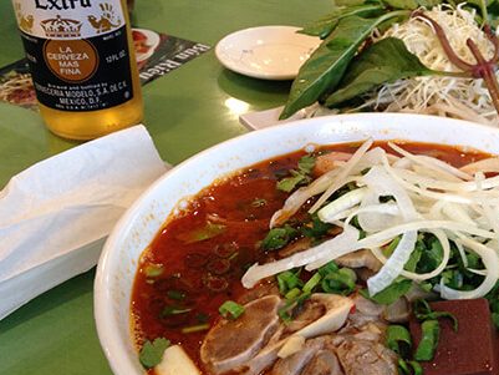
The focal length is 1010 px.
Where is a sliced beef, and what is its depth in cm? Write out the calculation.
Pixel: (268, 334)
Edges: (203, 361), (350, 299)
Apparent span = √((350 − 203)² + (361 − 299)²) = 160 px
True span ≈ 5.4 cm
Depth = focal length × true span ÷ apparent span = 1010 × 5.4 ÷ 160 = 34.1 cm
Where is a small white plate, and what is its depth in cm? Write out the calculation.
Pixel: (266, 51)
Edges: (215, 54), (317, 45)
Apparent span = √((317 − 215)² + (54 − 45)²) = 102 px
True span ≈ 6.2 cm
Depth = focal length × true span ÷ apparent span = 1010 × 6.2 ÷ 102 = 61.4 cm
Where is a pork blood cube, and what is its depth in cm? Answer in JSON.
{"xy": [463, 351], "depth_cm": 32.8}
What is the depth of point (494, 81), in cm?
53.4
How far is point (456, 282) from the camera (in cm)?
35.7
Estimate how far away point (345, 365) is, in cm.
32.9
